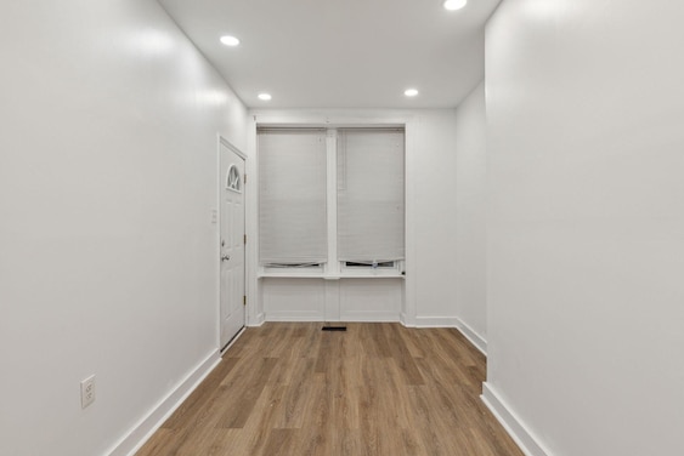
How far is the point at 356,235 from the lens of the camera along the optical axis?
4449 mm

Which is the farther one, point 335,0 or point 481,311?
point 481,311

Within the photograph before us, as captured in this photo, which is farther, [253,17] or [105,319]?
[253,17]

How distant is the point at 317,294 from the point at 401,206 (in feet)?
5.06

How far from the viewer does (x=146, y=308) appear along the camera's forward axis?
1.99 meters

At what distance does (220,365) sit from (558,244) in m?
2.72

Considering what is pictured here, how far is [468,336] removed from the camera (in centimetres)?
384

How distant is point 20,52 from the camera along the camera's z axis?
1221 millimetres

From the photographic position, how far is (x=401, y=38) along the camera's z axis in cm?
271

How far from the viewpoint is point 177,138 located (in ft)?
7.91

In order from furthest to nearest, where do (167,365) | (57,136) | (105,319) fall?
(167,365)
(105,319)
(57,136)

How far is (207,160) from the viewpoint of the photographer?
9.65 feet

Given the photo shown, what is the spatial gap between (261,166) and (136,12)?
98.9 inches

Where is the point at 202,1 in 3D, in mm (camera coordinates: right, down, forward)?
(-884, -1425, 2237)

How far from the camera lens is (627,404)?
3.99 ft

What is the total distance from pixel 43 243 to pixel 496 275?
2372 mm

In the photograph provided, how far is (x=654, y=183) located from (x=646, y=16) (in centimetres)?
53

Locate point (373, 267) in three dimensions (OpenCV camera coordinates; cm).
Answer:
(40, 51, 448)

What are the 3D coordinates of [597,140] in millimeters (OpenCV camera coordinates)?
(971, -335, 1390)

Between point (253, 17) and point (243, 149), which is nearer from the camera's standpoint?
point (253, 17)

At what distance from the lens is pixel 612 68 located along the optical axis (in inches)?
51.6

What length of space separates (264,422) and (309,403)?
1.16ft

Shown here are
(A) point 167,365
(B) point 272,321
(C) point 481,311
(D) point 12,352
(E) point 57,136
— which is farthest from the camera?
(B) point 272,321
